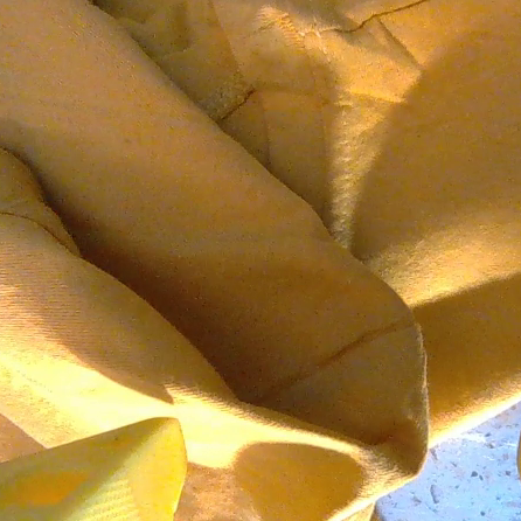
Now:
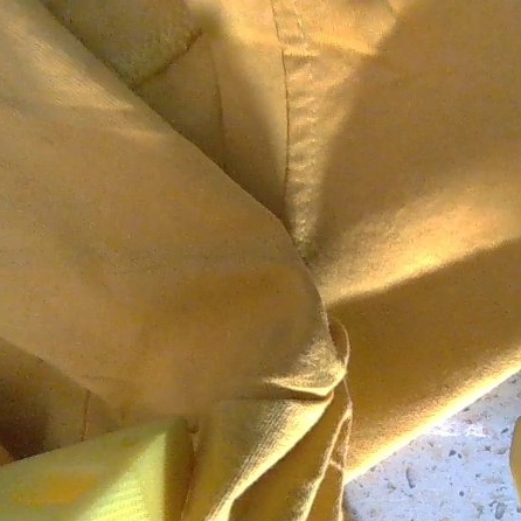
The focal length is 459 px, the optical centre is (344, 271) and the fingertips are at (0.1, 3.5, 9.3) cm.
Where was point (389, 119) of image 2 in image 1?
[413, 160]
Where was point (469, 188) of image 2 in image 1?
[482, 225]
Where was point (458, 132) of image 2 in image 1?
[474, 174]
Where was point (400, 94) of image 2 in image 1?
[423, 137]
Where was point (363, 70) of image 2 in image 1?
[391, 117]
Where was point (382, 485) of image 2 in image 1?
[408, 498]
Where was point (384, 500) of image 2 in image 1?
[410, 512]
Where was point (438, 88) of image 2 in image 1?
[457, 133]
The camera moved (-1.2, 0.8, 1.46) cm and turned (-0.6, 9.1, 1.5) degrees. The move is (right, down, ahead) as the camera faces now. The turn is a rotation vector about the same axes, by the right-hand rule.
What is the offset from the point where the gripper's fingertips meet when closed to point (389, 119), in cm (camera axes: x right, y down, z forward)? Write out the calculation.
Match in image 1: (413, 160)
Lens distortion: small
Without the rotation = (413, 160) rotated by (0.6, -9.1, -1.5) degrees = (337, 155)
Disparity in x = 337 - 389 = -52 px
Pixels from centre = 337 - 344 = -7 px
Depth = (focal length * move right - pixels from centre * move ahead) / disparity = (459 * (-1.2) - (-7) * 1.46) / (-52) = (-550.8 - (-10.22)) / (-52) = -540.58 / (-52) = 10.4 cm
Right of the camera = (x - centre x) * depth / focal length = (389 - 344) * 10.4 / 459 = 1.0 cm
Down from the camera = (y - centre y) * depth / focal length = (119 - 271) * 10.4 / 459 = -3.4 cm
Offset = (right, down, depth) - fingertips = (1.0, -3.4, 10.4) - (0.1, 3.5, 9.3) = (0.9, -6.9, 1.1) cm
If I closed now, would that point be between the fingertips? no
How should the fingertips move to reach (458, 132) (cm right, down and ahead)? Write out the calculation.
Match in image 1: (474, 174)
Lens distortion: small
Without the rotation = (474, 174) rotated by (0.6, -9.1, -1.5) degrees = (396, 170)
Disparity in x = 396 - 458 = -62 px
Pixels from centre = 396 - 344 = 52 px
Depth = (focal length * move right - pixels from centre * move ahead) / disparity = (459 * (-1.2) - 52 * 1.46) / (-62) = (-550.8 - 75.92) / (-62) = -626.72 / (-62) = 10.1 cm
Right of the camera = (x - centre x) * depth / focal length = (458 - 344) * 10.1 / 459 = 2.5 cm
Down from the camera = (y - centre y) * depth / focal length = (132 - 271) * 10.1 / 459 = -3.1 cm
Offset = (right, down, depth) - fingertips = (2.5, -3.1, 10.1) - (0.1, 3.5, 9.3) = (2.4, -6.6, 0.8) cm
If I closed now, would that point be between the fingertips? no
